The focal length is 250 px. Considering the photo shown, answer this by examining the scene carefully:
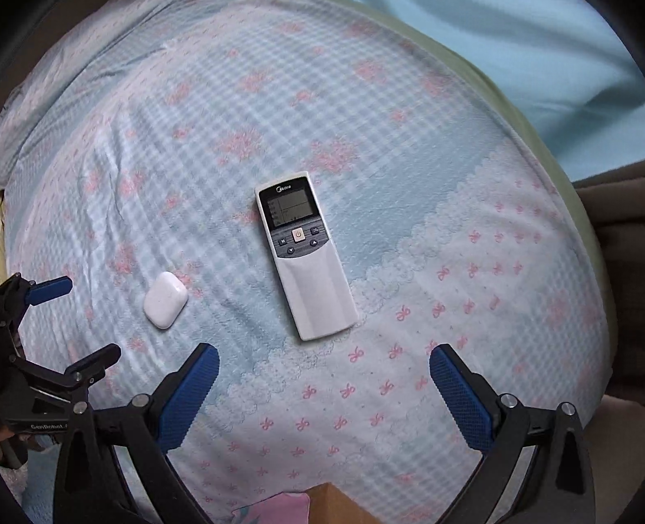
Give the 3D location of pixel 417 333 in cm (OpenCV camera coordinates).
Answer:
(9.6, 7.1, 23.1)

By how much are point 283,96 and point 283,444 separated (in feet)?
1.34

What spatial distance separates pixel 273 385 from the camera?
22.7 cm

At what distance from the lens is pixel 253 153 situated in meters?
0.25

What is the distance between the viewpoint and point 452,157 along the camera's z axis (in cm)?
25.4

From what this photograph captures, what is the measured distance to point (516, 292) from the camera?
0.24m

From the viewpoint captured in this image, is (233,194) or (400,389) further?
(233,194)

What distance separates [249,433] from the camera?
218mm

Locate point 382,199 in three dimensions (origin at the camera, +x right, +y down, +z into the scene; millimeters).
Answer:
(62, -64, 248)

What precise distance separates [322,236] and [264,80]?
0.785 feet

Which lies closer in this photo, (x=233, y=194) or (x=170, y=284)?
(x=170, y=284)

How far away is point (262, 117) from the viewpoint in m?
0.26

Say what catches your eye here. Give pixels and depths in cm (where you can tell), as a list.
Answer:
- white remote control (304, 255): 22.5 cm
- light blue drape (526, 58)

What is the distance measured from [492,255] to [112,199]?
19.19 inches

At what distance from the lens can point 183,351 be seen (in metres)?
0.23

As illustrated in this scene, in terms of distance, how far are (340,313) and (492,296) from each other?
7.04 inches

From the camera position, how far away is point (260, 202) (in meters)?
0.23
